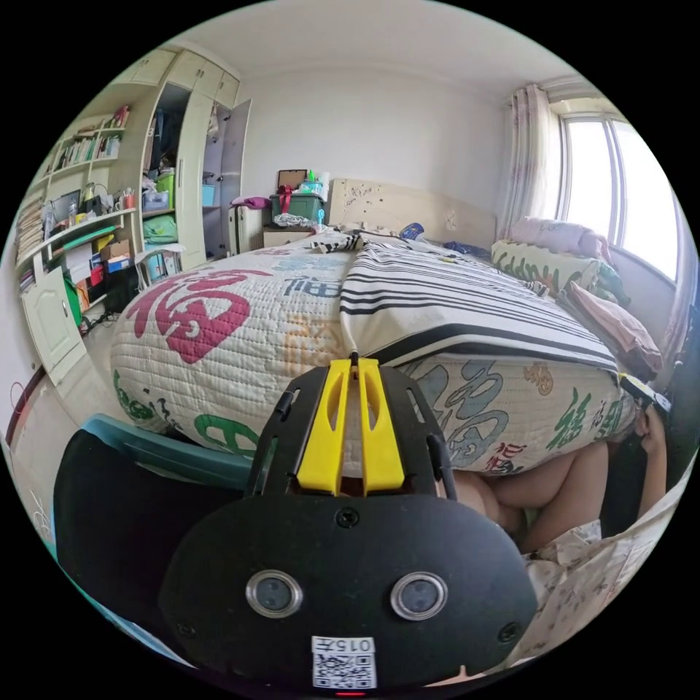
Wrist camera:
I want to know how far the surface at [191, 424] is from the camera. I'd estimate 28 cm.
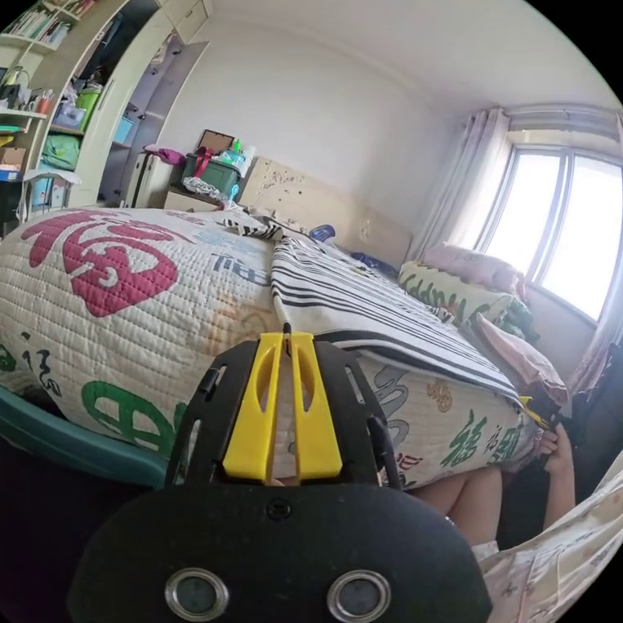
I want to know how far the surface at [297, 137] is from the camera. I'd estimate 272 cm.
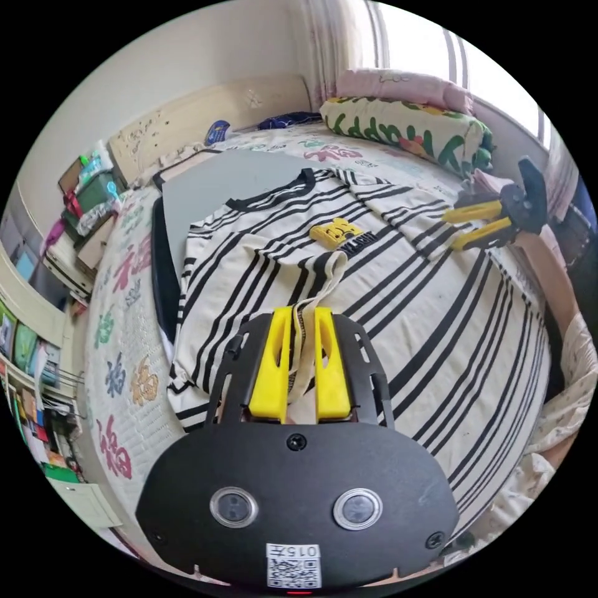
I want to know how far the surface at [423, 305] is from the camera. I'd estimate 25 cm.
